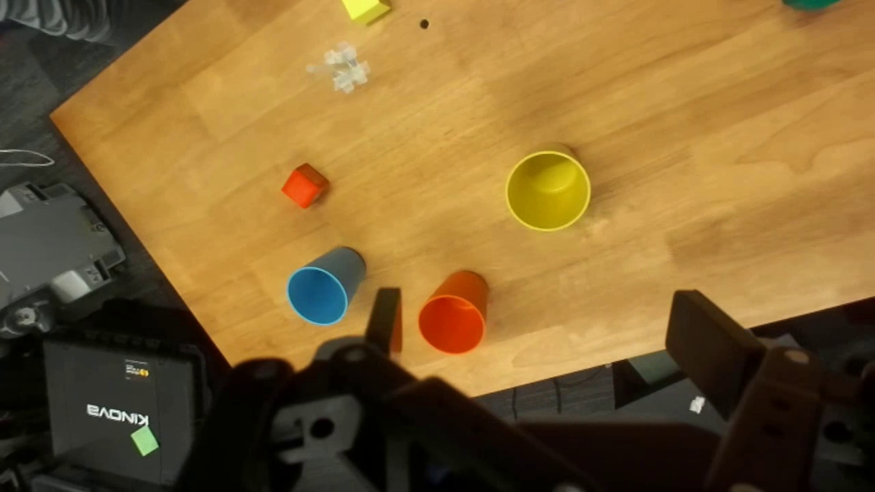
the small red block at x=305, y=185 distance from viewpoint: 585 mm
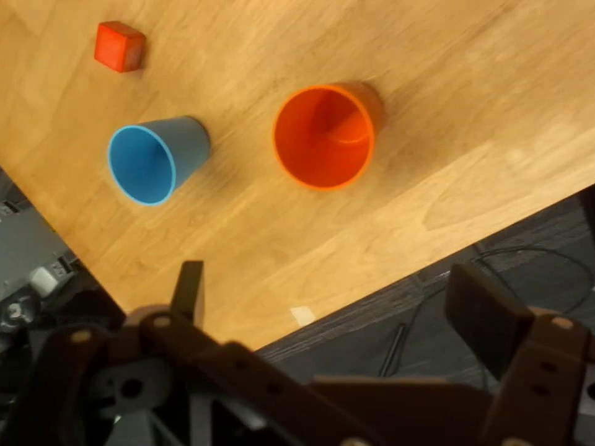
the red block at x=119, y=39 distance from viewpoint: 437 mm
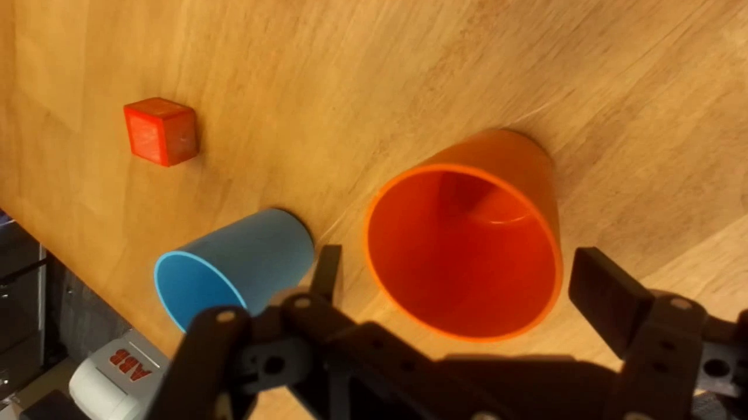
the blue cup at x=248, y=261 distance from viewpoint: 251 mm
